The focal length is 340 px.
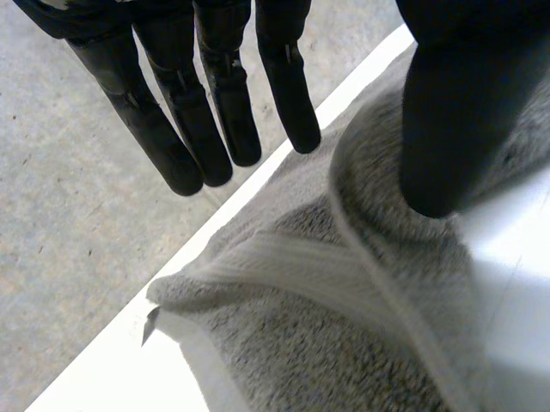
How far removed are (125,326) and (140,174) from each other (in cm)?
25.0

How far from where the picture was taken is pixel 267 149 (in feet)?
2.280

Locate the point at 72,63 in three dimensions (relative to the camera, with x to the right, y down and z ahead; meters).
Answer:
(-0.331, -0.237, 0.544)

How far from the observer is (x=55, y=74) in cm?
53.1

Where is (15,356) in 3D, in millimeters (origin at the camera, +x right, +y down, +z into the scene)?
(-374, 213, 481)

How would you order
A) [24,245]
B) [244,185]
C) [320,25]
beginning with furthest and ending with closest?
[320,25]
[244,185]
[24,245]

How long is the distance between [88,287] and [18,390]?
16.3 cm

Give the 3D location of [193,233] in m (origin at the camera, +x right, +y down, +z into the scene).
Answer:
(-0.149, 0.044, 0.612)

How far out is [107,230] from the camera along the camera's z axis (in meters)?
0.548

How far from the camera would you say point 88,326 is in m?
0.524

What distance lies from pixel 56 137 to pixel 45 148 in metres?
0.023

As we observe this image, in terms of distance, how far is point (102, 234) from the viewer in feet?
1.786

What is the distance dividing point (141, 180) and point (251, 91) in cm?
28.5

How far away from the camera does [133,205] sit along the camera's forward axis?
570 mm

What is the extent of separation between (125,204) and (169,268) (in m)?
0.132

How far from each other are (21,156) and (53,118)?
3.01 inches

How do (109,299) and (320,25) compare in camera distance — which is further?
(320,25)

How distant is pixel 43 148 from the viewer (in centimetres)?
51.6

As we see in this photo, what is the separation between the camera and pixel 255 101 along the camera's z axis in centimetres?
69.0

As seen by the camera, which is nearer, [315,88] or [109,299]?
[109,299]

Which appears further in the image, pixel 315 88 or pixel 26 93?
pixel 315 88

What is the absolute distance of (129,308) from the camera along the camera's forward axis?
52.5 centimetres

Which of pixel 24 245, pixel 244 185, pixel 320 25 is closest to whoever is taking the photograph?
pixel 24 245
